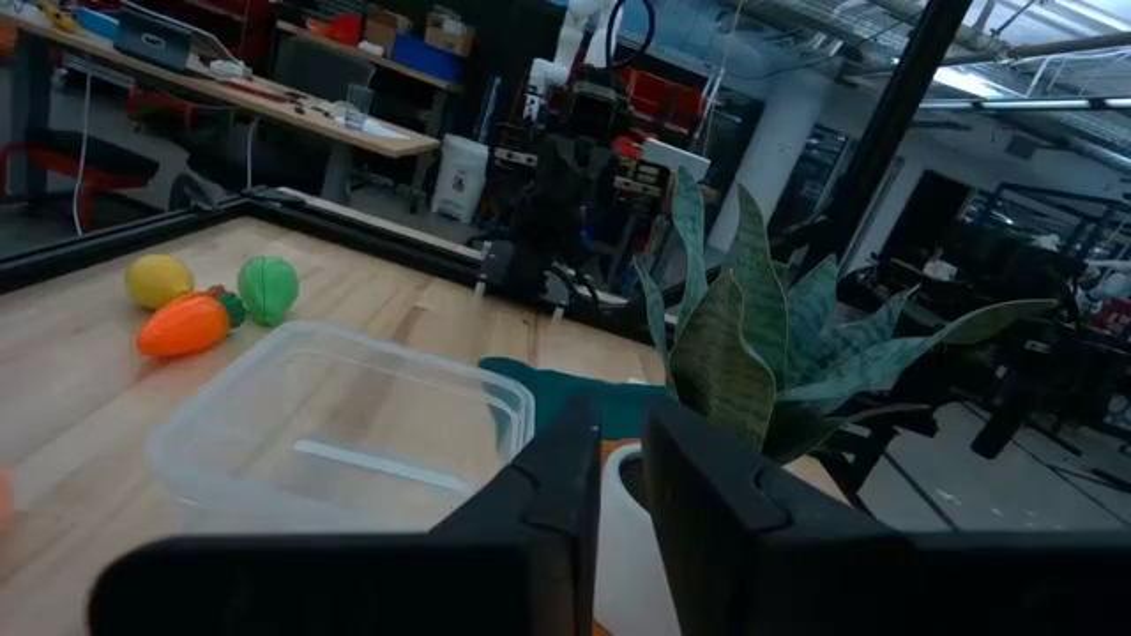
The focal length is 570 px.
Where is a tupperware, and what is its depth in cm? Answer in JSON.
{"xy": [336, 433], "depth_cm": 38.8}
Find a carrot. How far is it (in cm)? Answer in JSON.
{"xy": [186, 325], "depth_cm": 39.9}
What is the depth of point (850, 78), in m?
4.71
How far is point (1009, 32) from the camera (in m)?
3.98
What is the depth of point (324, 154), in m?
2.53
